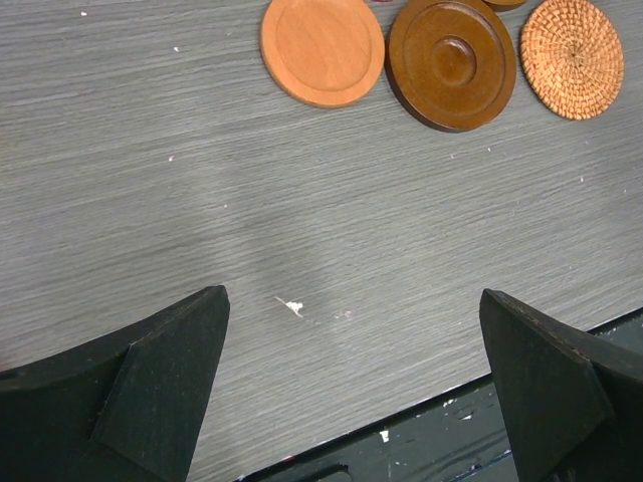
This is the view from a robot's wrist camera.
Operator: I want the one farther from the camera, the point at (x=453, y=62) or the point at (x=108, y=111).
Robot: point at (x=453, y=62)
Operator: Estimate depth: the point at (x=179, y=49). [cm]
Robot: 29.4
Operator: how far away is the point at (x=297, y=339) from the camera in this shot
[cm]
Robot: 30.5
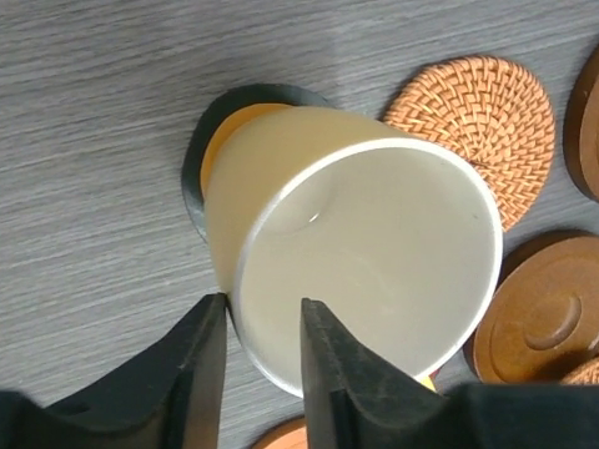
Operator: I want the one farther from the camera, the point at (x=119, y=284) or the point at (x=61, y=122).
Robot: point at (x=119, y=284)
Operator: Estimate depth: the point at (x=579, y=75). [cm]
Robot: 27.3
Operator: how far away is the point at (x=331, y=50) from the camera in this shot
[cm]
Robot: 22.9
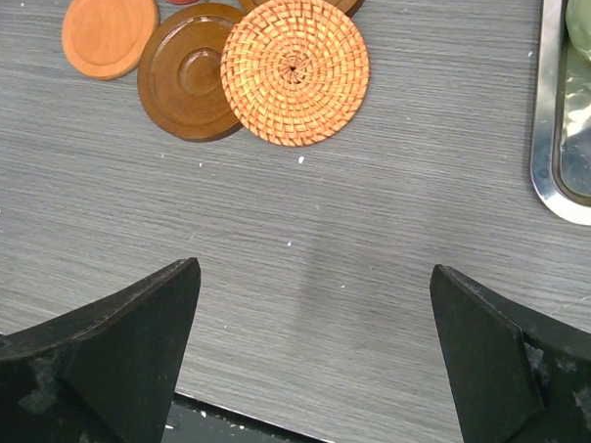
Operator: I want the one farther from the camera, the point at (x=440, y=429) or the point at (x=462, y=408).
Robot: point at (x=440, y=429)
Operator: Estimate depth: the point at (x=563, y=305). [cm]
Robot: 25.9
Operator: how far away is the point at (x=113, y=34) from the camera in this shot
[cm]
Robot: 36.3
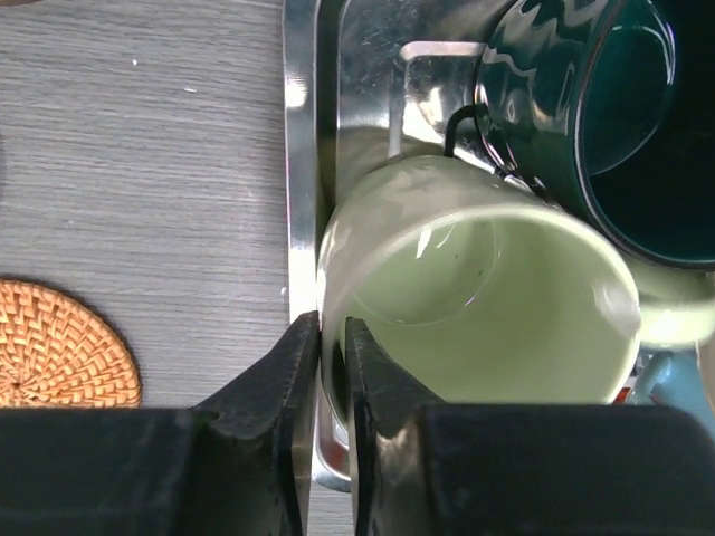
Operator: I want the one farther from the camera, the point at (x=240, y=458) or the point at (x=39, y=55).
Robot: point at (x=39, y=55)
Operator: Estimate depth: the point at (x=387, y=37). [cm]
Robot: 18.2
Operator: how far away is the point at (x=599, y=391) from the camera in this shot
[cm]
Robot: 14.2
